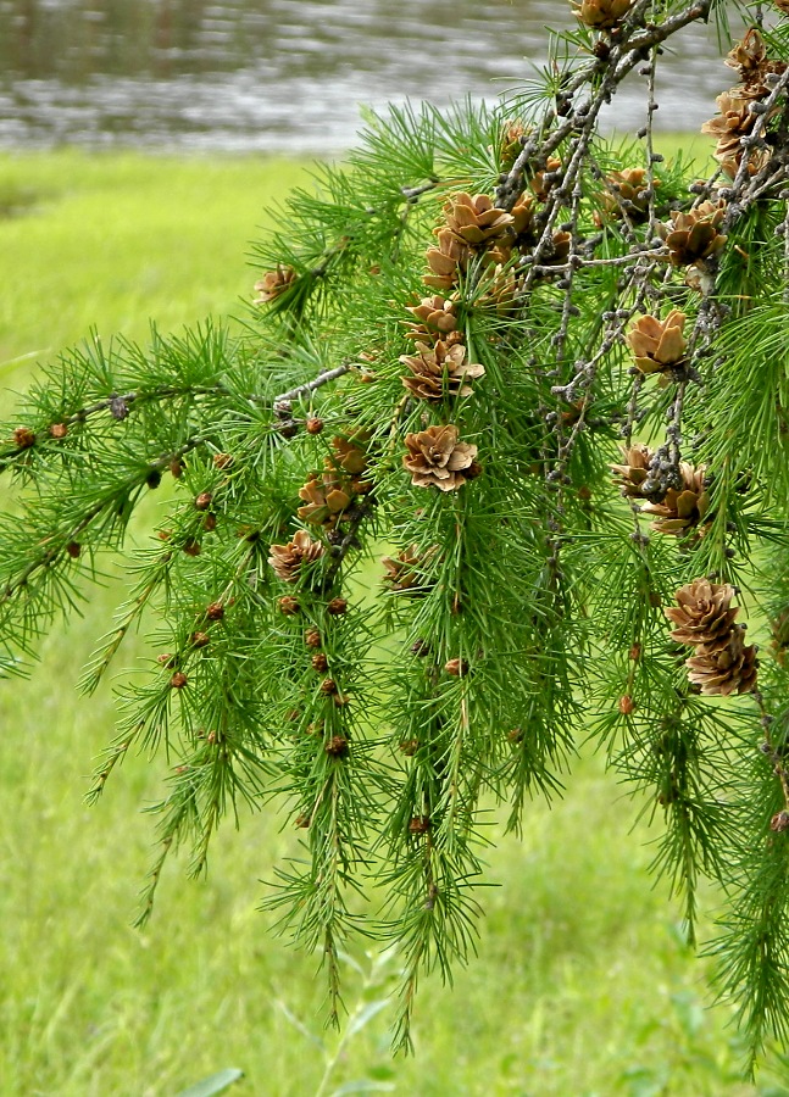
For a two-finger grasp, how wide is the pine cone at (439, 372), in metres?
approximately 0.026 metres
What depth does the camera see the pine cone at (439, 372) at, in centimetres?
approximately 55.7 centimetres
